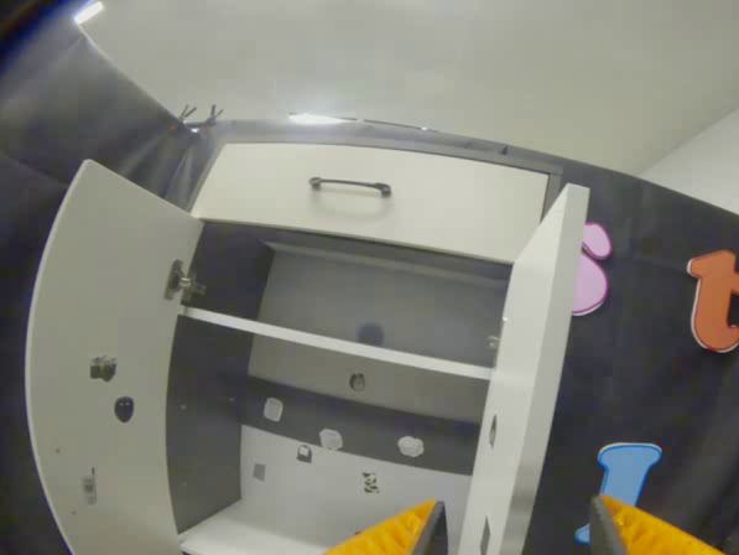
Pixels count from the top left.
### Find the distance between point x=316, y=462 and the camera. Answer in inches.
29 inches.

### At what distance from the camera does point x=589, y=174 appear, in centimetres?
83 centimetres.

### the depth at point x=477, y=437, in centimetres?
67 centimetres.

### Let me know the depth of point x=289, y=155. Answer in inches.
23 inches.

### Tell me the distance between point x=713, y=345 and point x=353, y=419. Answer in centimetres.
78 centimetres.

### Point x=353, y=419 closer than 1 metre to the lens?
Yes.

